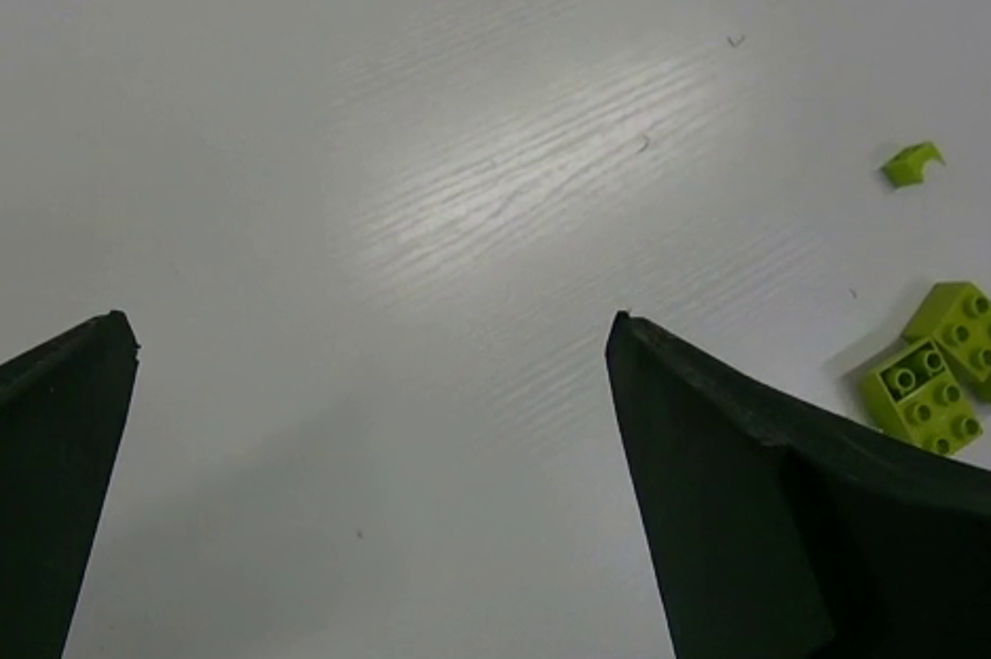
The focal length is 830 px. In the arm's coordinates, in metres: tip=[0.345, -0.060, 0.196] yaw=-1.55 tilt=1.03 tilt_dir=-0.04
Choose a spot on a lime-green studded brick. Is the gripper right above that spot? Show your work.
Lime-green studded brick: at (968, 326)
Spot straight below the gripper: (340, 351)
Offset right in the picture: about 0.267 m
Offset up in the picture: about 0.008 m
Picture right, in the arm's axes = (cos(yaw), sin(yaw)) = (cos(-1.55), sin(-1.55)) = (0.021, -1.000)
Picture up, in the arm's axes = (-sin(yaw), cos(yaw)) = (1.000, 0.021)
Move = offset right * picture right + offset up * picture up = 0.267 * (0.021, -1.000) + 0.008 * (1.000, 0.021) = (0.014, -0.267) m
Target = tip + move = (0.345, -0.060) + (0.014, -0.267) = (0.359, -0.327) m
Distance to move = sqrt(0.014^2 + (-0.267)^2) = 0.267 m
Lined up (within 0.02 m)? 0.267 >= 0.02, so no
